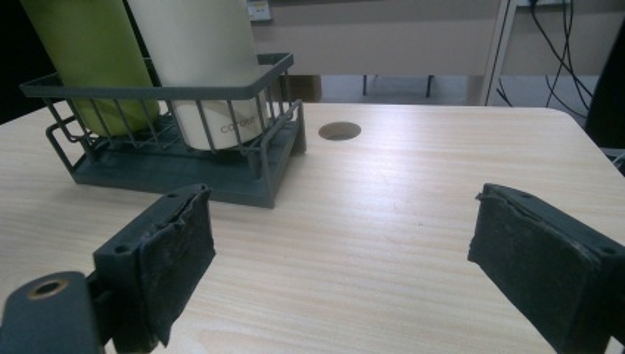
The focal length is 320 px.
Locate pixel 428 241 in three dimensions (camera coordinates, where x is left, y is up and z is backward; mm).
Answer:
(-82, -45, -225)

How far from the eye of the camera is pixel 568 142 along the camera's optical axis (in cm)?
31.9

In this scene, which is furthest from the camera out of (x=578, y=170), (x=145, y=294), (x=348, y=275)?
(x=578, y=170)

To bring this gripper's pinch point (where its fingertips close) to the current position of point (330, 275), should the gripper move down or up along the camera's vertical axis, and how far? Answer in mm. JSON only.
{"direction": "down", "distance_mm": 57}

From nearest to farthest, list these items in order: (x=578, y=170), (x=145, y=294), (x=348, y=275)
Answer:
(x=145, y=294) → (x=348, y=275) → (x=578, y=170)

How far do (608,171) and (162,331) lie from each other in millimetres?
353

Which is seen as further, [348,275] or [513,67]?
[513,67]

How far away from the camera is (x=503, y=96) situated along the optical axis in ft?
5.90

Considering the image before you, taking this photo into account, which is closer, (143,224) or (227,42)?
(143,224)

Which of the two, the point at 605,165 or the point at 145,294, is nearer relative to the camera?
the point at 145,294

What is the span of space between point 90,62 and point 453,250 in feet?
1.05

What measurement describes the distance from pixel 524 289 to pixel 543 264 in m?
0.01

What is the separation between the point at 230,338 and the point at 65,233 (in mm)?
189

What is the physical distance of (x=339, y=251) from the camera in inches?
8.82

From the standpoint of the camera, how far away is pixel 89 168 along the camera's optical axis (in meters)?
0.33

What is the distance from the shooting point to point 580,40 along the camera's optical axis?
121.1cm

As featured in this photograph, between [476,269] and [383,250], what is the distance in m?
0.06

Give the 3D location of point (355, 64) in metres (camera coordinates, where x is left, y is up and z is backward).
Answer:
(-0.208, 0.533, -1.516)

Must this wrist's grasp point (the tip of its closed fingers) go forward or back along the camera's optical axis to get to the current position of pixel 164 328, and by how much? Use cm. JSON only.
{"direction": "back", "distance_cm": 4.4}

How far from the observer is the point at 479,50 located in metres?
1.33

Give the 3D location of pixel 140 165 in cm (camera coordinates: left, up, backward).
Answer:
(16.9, 1.1, -31.4)

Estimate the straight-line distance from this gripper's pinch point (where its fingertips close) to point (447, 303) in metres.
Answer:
0.12

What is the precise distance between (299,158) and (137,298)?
0.916ft

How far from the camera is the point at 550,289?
0.07 metres

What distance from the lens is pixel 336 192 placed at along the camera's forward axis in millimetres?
282

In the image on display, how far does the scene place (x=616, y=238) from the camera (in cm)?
21.0

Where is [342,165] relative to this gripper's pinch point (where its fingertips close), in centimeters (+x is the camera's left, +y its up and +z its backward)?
(-2.1, 1.7, -20.4)
